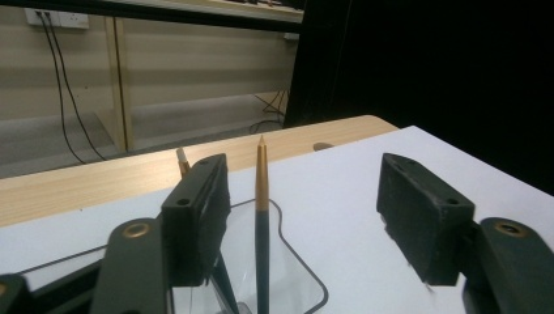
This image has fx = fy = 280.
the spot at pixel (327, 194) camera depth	0.345 m
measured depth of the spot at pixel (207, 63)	1.513 m
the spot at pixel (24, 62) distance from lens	0.996 m
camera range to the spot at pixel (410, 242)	0.083 m
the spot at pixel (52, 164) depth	1.225 m
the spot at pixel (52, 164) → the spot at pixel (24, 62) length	0.441 m
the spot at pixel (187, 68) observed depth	1.449 m
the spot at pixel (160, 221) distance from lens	0.070 m
